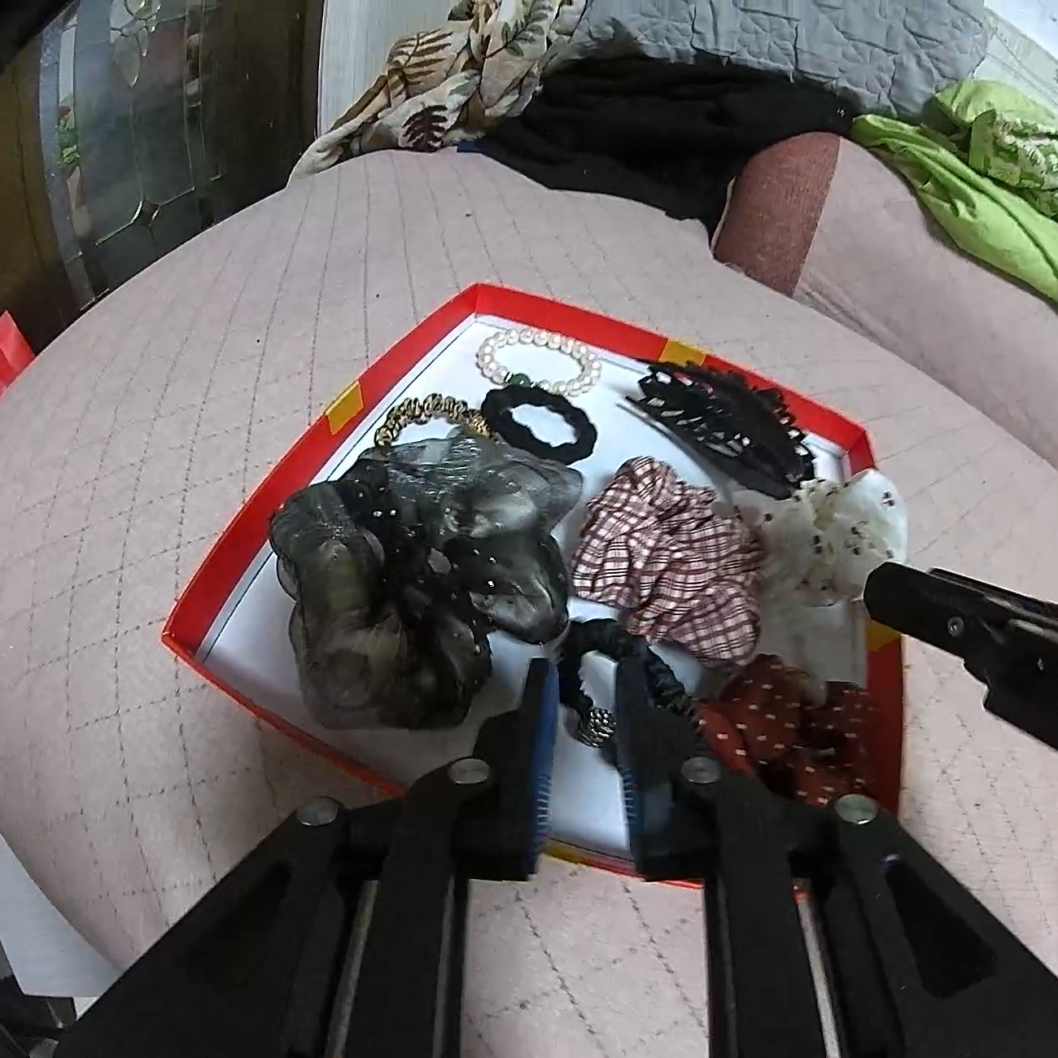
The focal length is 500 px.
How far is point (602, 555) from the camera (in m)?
0.174
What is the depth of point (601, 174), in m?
0.477
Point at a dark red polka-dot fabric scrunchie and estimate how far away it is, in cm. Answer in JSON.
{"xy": [805, 747], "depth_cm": 14.6}
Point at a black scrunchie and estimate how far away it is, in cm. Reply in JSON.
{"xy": [498, 405], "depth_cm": 22.8}
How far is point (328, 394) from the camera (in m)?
0.239
